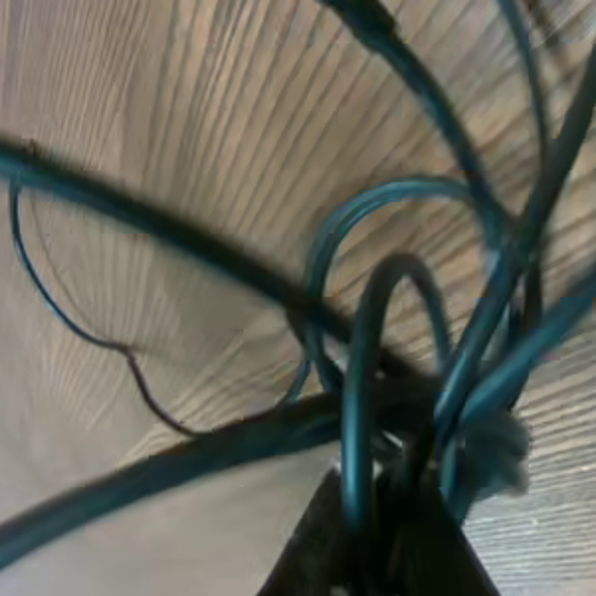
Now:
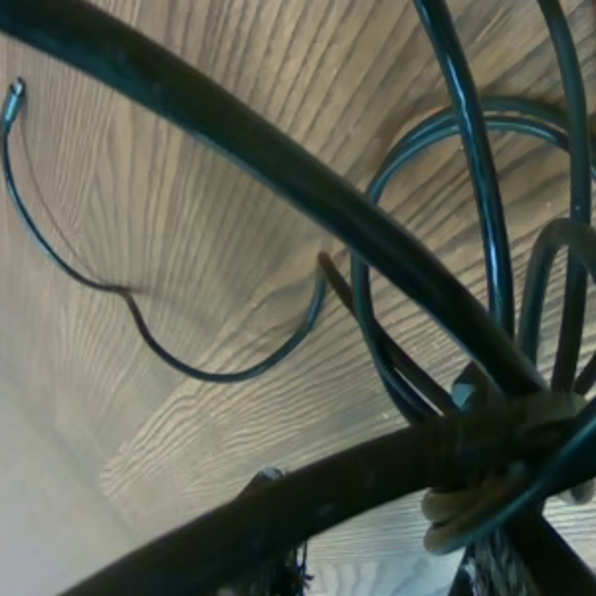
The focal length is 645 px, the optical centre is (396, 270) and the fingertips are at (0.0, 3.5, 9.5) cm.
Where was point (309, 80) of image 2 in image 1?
[287, 151]
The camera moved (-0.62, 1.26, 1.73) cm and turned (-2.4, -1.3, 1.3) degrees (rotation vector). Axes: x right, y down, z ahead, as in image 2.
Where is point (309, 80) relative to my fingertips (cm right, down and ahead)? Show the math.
Match in image 1: (287, 151)
Lens distortion: small
Without the rotation = (287, 151) rotated by (2.4, 1.3, -1.3) degrees = (298, 126)
Shift in y = 126 - 80 = 46 px
Pixels from centre = 126 - 270 = -144 px
Depth = (focal length · move down - pixels from centre · move ahead) / shift = (645 · 1.26 - (-144) · 1.73) / 46 = (812.7 - (-249.12)) / 46 = 1061.82 / 46 = 23.1 cm
Right of the camera = (x - centre x) · depth / focal length = (309 - 396) · 23.1 / 645 = -3.1 cm
Down from the camera = (y - centre y) · depth / focal length = (80 - 270) · 23.1 / 645 = -6.8 cm
From the fingertips = (right, down, depth) - fingertips = (-3.1, -6.8, 23.1) - (0.0, 3.5, 9.5) = (-3.1, -10.3, 13.6) cm
Between the fingers? no
